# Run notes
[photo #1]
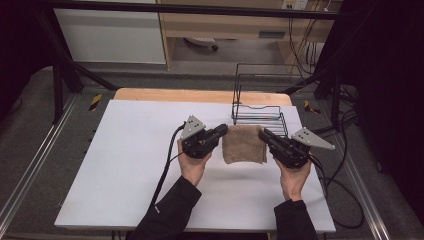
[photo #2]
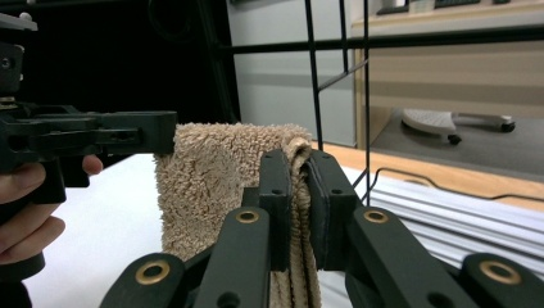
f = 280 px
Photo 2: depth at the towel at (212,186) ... 0.16 meters
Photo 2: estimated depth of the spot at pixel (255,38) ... 1.67 meters
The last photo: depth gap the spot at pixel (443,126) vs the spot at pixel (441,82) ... 0.38 meters
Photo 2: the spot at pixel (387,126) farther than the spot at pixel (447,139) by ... 0.28 meters
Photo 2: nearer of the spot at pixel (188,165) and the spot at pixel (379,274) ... The spot at pixel (379,274)
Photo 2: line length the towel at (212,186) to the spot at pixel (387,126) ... 1.98 meters
